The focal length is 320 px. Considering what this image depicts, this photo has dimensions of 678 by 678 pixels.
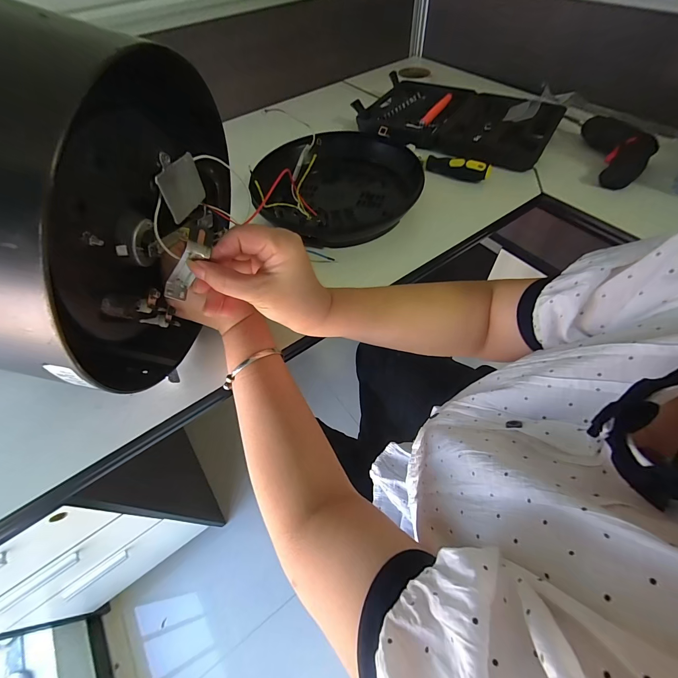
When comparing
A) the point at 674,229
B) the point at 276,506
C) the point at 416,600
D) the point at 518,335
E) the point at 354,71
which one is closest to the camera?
the point at 416,600

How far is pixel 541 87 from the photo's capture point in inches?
24.81

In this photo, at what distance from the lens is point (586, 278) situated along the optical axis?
245 millimetres

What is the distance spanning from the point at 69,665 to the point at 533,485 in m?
1.09

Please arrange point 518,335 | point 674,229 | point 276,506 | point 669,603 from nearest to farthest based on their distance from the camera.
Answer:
1. point 669,603
2. point 276,506
3. point 518,335
4. point 674,229

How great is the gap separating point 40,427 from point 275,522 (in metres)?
0.30

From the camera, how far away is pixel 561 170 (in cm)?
50.6

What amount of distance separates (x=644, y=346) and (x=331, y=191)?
0.43 meters

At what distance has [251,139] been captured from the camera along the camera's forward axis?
2.132ft

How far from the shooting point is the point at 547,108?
57.7 cm

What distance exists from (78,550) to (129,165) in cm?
63.9

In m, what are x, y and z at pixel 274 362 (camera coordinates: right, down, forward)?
(-0.062, 0.023, 0.306)

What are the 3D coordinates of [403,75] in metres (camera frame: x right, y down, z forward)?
(0.157, -0.644, 0.775)

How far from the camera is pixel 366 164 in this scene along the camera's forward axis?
0.53 meters

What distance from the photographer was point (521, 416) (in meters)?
0.24

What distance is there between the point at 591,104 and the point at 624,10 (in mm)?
123

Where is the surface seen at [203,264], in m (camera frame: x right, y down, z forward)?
(-0.099, -0.055, 0.232)

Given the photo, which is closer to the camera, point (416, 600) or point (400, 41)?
point (416, 600)

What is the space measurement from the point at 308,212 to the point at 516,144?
1.282ft

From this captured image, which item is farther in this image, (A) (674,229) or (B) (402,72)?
(B) (402,72)

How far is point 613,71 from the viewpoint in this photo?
54.5cm

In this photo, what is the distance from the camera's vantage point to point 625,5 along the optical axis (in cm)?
50.7

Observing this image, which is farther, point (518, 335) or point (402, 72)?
point (402, 72)
